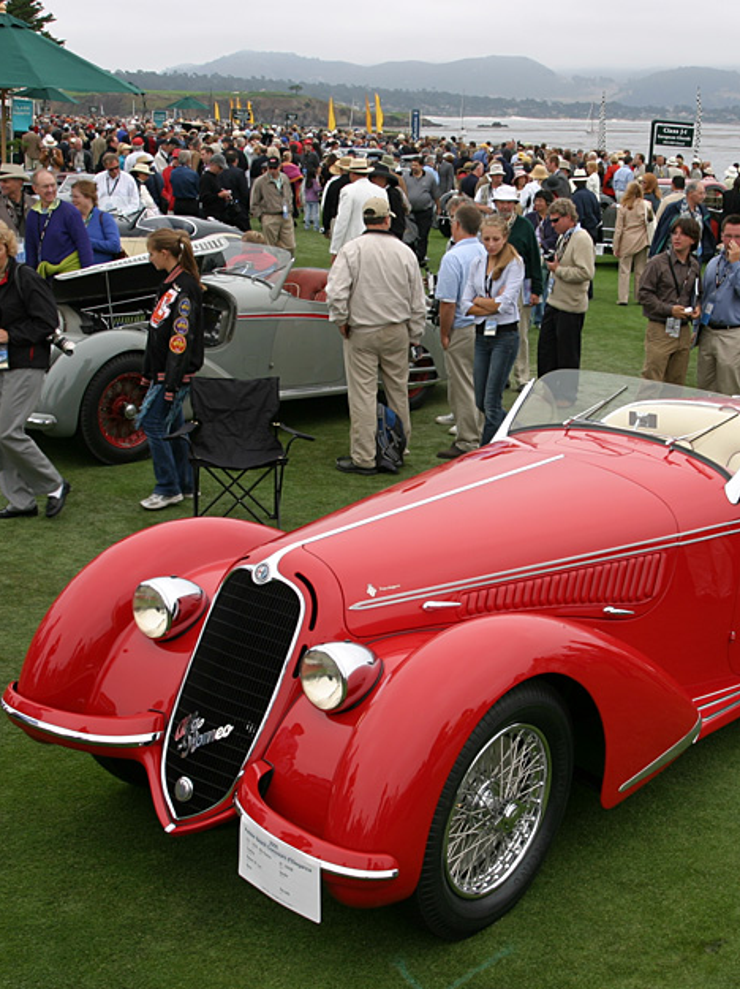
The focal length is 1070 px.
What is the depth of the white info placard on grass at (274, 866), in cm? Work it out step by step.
Edge pixels: (243, 812), (320, 922)
True size ≈ 38.0 cm
Apparent size = √((320 - 243)² + (922 - 812)²) = 134 px
Distance from the camera = focal length · true size / apparent size = 1070 · 38.0 / 134 = 303.4 cm
